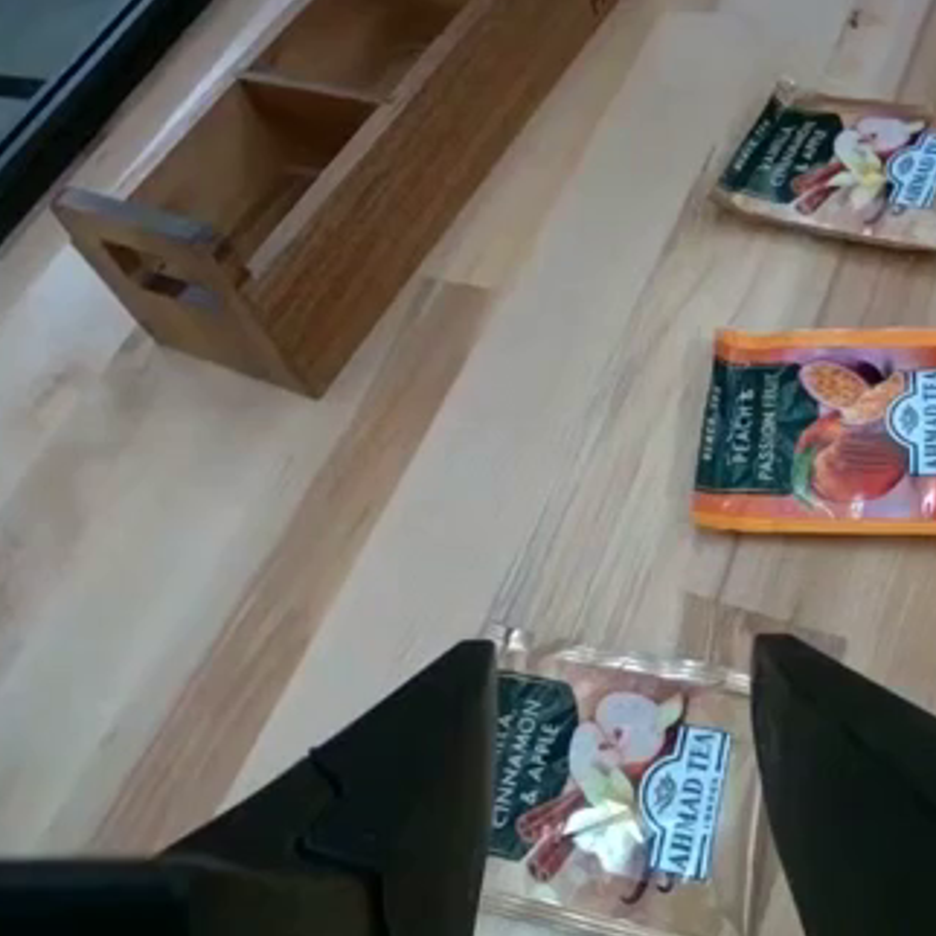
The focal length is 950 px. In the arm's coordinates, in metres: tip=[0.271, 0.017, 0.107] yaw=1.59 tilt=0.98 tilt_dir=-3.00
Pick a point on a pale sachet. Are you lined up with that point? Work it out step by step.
Pale sachet: pixel (611, 789)
Spot straight below the gripper: (686, 909)
Error right in the image ≈ -0.014 m
Error up in the image ≈ 0.026 m
Image right, in the arm's axes = (cos(yaw), sin(yaw)) = (cos(1.59), sin(1.59)) = (-0.019, 1.000)
Image up, in the arm's axes = (-sin(yaw), cos(yaw)) = (-1.000, -0.019)
Move = error right * image right + error up * image up = -0.014 * (-0.019, 1.000) + 0.026 * (-1.000, -0.019) = (-0.026, -0.014) m
New position = tip + move = (0.271, 0.017) + (-0.026, -0.014) = (0.245, 0.003) m
Length of the move = sqrt((-0.026)^2 + (-0.014)^2) = 0.030 m
Lined up (within 0.02 m)? 0.030 >= 0.02, so no
